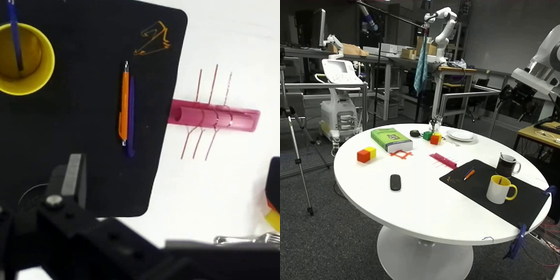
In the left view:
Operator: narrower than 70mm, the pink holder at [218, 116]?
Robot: yes
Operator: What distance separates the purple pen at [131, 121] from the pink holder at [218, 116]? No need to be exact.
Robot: 156mm
